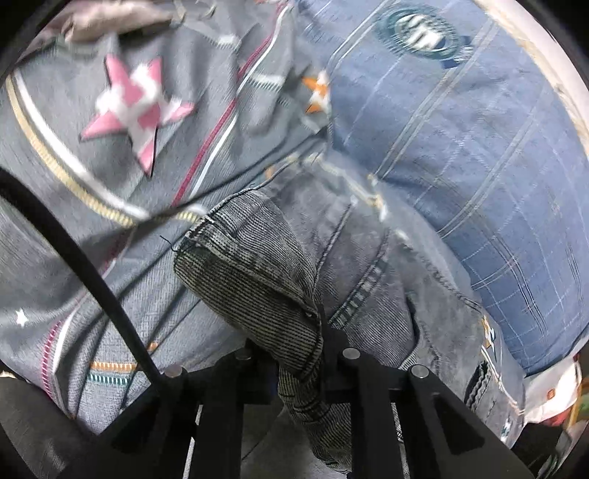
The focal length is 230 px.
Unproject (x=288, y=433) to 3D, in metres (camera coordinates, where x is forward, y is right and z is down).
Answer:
(0.124, -0.004, 0.129)

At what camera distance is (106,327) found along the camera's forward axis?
11.2cm

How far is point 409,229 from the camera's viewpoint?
0.317 meters

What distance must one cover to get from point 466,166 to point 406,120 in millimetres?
130

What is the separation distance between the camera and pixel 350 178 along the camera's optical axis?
321 millimetres

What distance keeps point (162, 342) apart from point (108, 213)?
9.8cm

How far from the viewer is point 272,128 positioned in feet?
0.820

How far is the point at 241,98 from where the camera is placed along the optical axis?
0.671 ft

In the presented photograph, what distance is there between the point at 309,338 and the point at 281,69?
0.303 meters

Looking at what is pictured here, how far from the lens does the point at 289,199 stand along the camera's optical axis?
196 mm

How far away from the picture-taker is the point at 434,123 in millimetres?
272

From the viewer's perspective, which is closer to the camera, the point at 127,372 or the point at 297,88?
the point at 127,372

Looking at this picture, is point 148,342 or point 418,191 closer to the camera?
point 148,342

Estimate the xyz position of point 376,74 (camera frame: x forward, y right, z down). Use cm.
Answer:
(26.8, 13.6, -29.3)

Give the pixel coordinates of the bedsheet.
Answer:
[110,221]

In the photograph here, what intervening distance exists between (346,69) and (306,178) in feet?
0.816

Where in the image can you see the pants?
(258, 268)

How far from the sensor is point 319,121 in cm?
33.9

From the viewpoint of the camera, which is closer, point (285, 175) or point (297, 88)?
point (285, 175)
